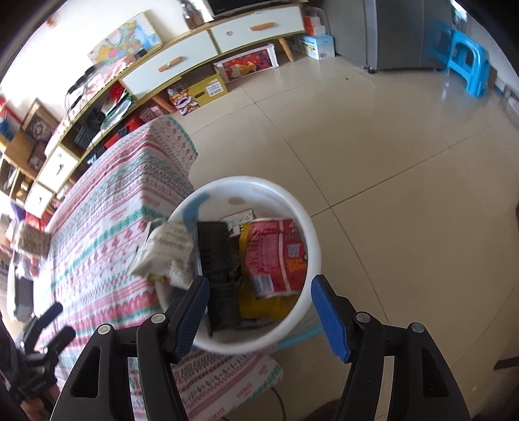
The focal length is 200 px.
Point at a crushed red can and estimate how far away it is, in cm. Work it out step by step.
Location: (276, 256)
Edge pixels: (269, 220), (279, 296)
Apparent span = √((279 − 269)² + (296 − 220)²) = 77 px
Physical span ≈ 7.6 cm
Distance = focal length × physical span / apparent span = 200 × 7.6 / 77 = 19.7 cm
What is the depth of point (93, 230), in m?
0.260
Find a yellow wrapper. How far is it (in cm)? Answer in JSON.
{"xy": [259, 304], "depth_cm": 18.7}
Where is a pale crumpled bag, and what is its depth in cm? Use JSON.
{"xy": [162, 256], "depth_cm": 20.0}
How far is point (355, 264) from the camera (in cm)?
43.8
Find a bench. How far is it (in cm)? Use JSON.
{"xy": [107, 233], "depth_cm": 24.3}
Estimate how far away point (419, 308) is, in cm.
35.0
